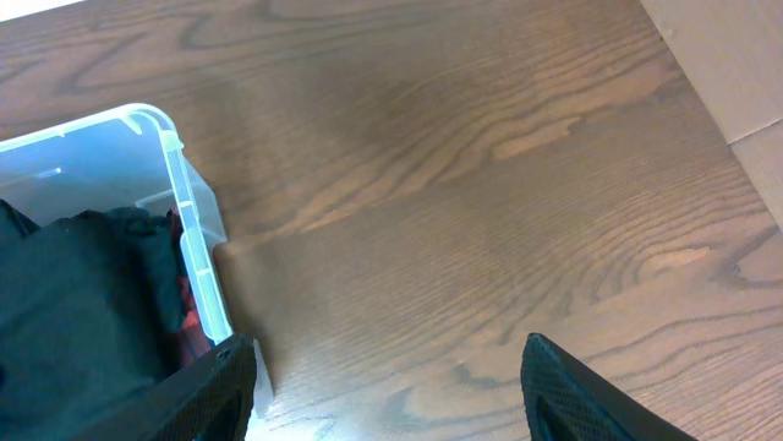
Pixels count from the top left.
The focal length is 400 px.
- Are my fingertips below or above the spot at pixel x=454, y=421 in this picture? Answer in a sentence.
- In the picture, the fingertips are above the spot at pixel x=454, y=421.
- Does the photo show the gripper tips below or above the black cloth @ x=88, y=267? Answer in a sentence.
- In the photo, the gripper tips are below the black cloth @ x=88, y=267.
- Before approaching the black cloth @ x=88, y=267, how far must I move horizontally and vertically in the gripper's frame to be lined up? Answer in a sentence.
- Move the gripper 21.1 cm left and 7.5 cm down.
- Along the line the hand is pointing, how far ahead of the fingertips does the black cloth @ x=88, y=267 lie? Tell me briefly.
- Close to 16.4 cm.
